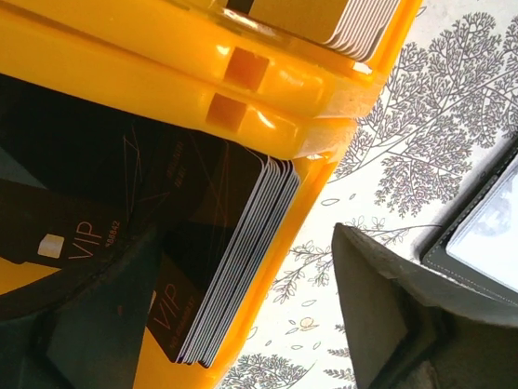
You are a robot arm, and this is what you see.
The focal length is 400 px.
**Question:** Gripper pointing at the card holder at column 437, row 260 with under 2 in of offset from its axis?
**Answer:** no

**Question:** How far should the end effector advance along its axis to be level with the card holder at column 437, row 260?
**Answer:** 1.0 in

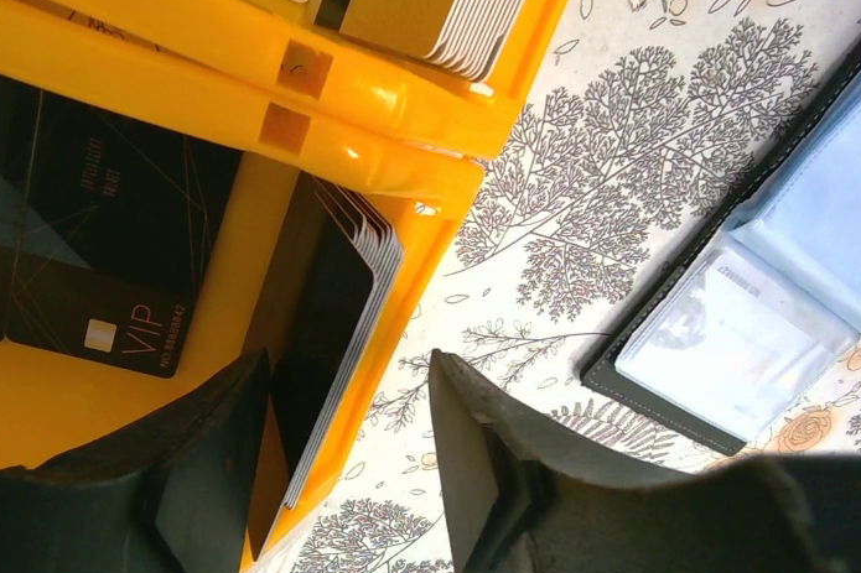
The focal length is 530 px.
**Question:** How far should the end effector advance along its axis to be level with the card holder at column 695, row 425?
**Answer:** 1.0 in

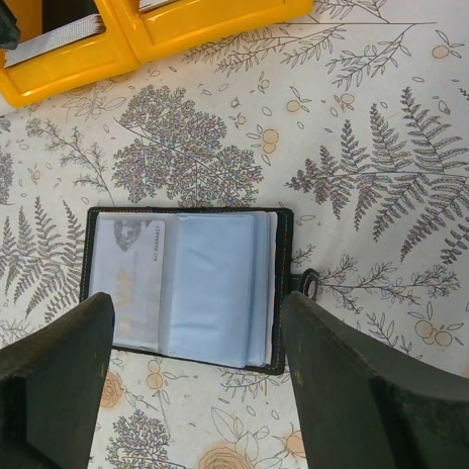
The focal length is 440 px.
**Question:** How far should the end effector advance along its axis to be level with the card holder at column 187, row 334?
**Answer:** 2.3 in

